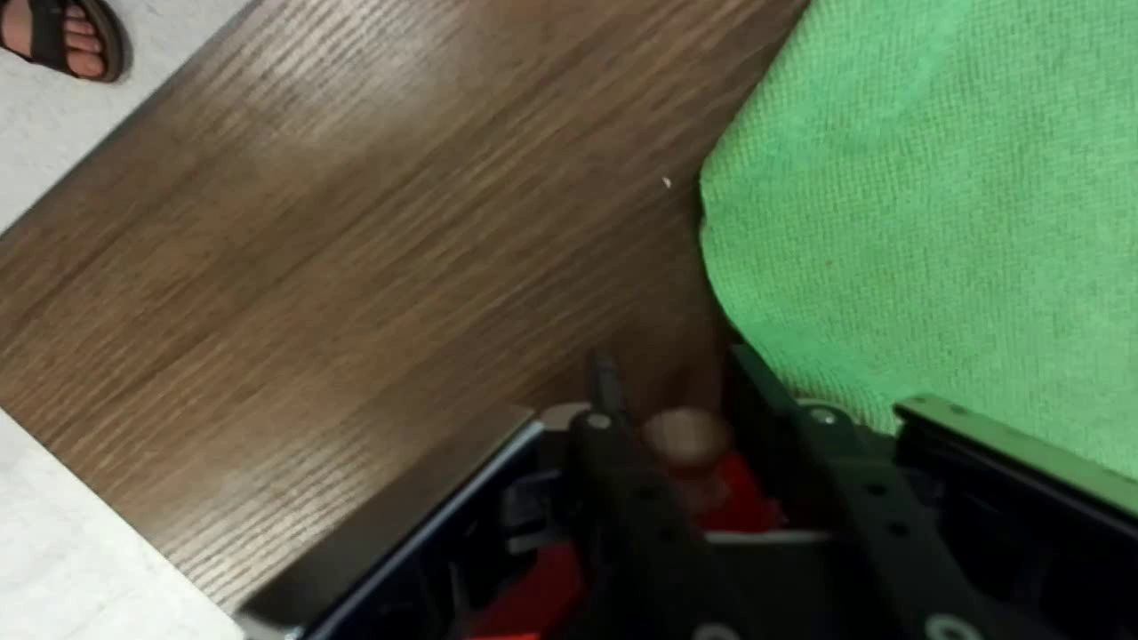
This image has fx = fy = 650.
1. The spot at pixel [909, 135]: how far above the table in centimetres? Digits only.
1.6
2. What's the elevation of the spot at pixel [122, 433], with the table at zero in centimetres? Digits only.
0.0
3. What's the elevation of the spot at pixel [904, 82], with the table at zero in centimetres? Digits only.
1.7
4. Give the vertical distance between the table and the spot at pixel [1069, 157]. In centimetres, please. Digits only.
1.9
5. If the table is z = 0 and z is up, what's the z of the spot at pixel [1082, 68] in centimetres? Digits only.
2.1
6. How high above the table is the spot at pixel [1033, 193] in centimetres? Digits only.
1.8
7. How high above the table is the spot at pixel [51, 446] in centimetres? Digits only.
0.0
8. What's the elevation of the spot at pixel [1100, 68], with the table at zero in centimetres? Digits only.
2.2
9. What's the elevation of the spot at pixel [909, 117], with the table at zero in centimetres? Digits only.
1.7
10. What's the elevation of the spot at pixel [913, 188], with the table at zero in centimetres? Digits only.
1.6
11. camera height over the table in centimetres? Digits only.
19.8
